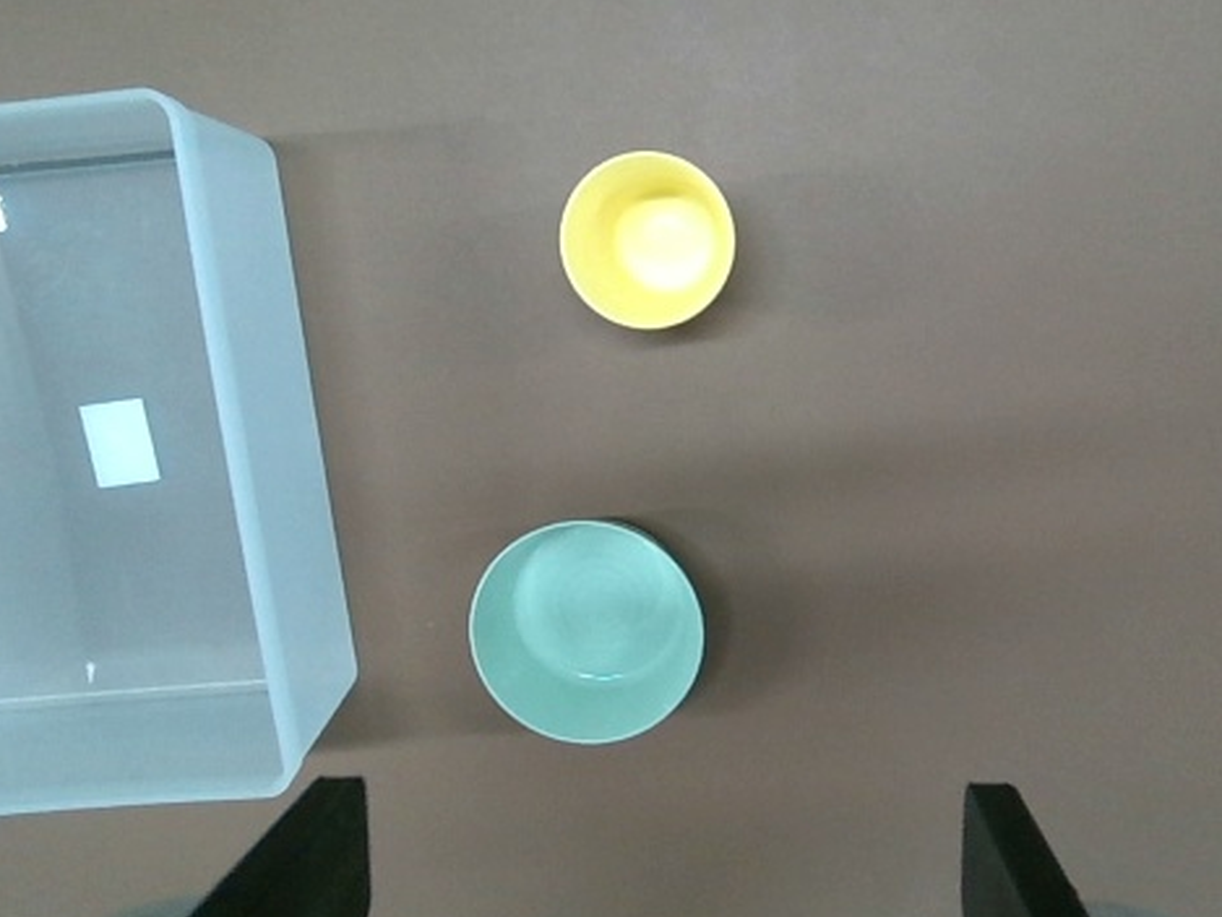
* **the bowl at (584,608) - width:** 12.2 cm
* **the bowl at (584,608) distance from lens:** 56.0 cm
